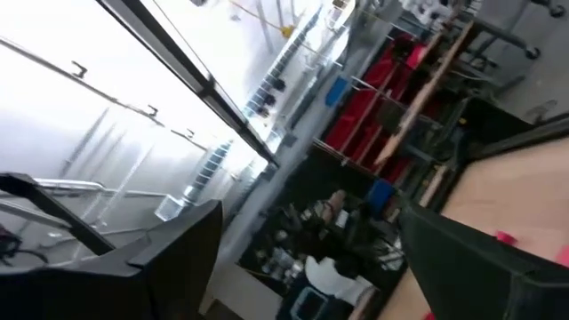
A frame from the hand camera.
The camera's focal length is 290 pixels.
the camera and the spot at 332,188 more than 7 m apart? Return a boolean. false
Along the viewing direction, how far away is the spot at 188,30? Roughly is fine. It's roughly 2.7 m from the lens.
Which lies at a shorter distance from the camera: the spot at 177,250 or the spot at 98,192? The nearer one is the spot at 177,250.
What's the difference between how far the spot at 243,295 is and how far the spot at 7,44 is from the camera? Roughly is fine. The spot at 243,295 sits 2.7 m further back.
